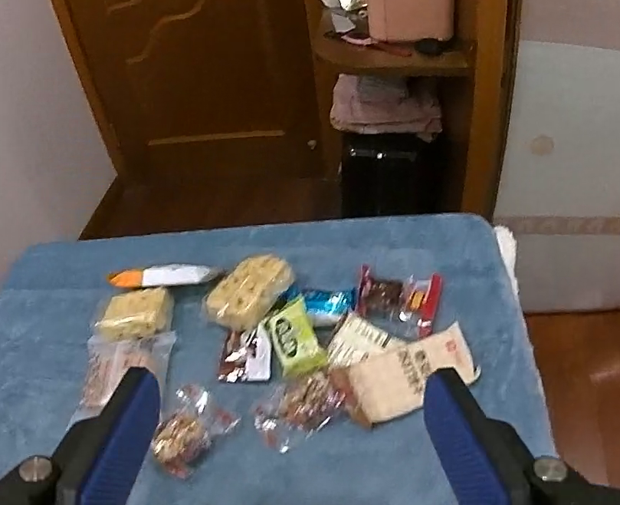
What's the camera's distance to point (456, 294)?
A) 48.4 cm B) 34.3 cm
A)
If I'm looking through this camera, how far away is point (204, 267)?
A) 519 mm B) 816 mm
A)
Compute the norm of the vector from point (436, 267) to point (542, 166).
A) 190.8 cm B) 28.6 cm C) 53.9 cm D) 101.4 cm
C)
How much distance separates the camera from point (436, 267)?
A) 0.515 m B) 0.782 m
A)
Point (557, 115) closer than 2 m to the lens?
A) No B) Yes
B)
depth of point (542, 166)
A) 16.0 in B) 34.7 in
B)
